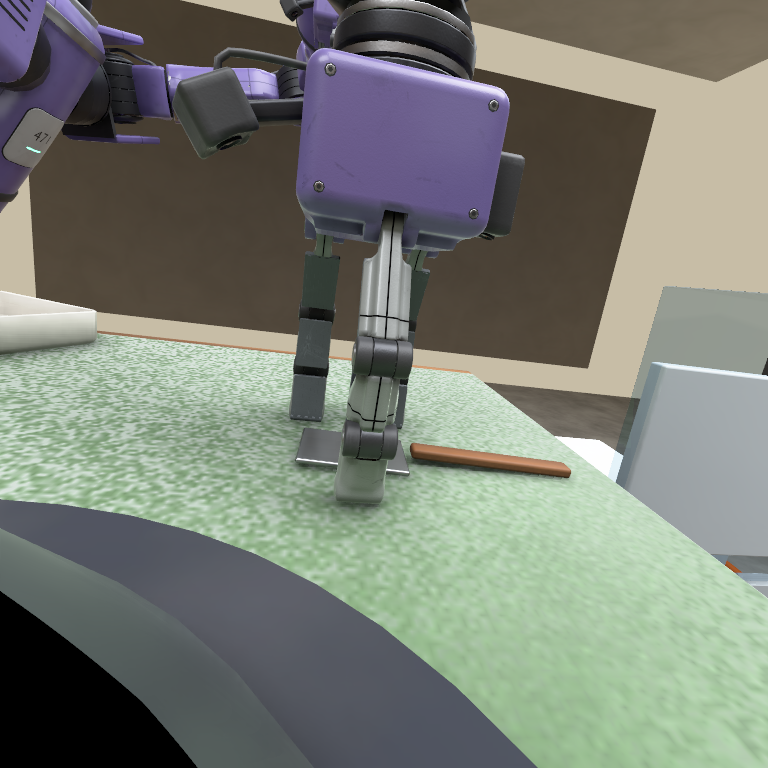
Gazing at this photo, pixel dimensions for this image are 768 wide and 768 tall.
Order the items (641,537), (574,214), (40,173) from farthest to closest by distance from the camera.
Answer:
(574,214) → (40,173) → (641,537)

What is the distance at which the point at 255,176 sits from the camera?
4.542 meters

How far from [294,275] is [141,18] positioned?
8.687ft

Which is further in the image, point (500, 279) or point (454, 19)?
point (500, 279)

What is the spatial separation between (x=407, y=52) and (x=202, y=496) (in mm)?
196

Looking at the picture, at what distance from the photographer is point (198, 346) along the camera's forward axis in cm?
44.9

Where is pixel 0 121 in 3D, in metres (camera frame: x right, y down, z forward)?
(-0.568, -0.389, 0.648)

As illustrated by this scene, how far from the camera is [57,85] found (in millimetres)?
673

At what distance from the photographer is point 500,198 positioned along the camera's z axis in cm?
20.4

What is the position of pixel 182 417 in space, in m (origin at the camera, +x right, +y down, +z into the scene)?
(-0.121, 0.020, 0.263)

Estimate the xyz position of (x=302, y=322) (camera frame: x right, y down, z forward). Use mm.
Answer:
(-51, -38, 271)

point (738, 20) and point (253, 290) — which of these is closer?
point (738, 20)

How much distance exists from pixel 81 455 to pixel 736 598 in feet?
0.925

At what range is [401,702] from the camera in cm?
3.4

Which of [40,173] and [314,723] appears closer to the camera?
[314,723]

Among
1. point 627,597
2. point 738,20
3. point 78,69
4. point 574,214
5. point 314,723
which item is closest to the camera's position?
point 314,723

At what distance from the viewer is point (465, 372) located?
0.512 metres

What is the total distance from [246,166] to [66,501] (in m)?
5.071

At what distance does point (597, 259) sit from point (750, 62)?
2052mm

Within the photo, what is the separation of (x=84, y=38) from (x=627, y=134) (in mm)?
5799

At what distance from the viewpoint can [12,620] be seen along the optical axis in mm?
36

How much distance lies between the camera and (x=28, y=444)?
206 mm

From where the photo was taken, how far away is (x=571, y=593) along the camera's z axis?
157mm
